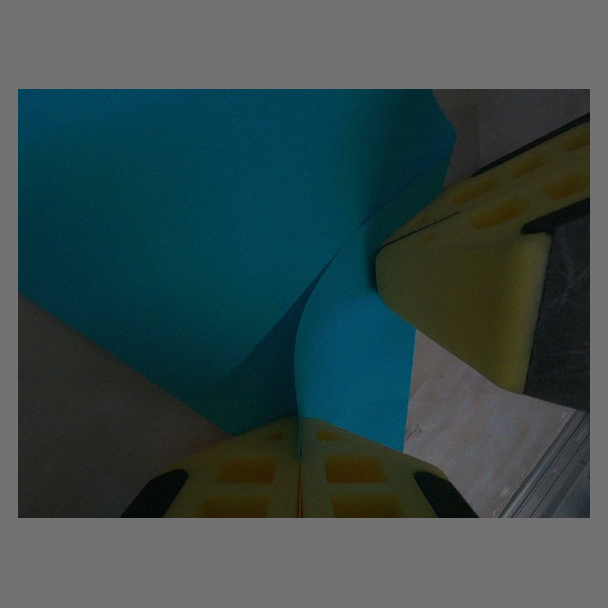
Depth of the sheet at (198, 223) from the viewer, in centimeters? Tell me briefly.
6.6cm.
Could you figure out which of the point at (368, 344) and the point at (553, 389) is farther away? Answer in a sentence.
The point at (368, 344), it's more distant.
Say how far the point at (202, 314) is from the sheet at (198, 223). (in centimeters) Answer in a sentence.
The distance is about 1.8cm.
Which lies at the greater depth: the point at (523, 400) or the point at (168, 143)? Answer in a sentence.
It's the point at (523, 400).
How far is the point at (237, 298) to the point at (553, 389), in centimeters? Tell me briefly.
~6.6cm
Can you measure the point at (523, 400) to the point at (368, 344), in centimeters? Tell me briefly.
About 12.7cm apart.
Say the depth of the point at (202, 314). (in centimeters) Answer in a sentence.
The point at (202, 314) sits about 7.1cm away.
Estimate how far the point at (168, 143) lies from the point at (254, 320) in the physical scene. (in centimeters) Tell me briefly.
roughly 3.8cm
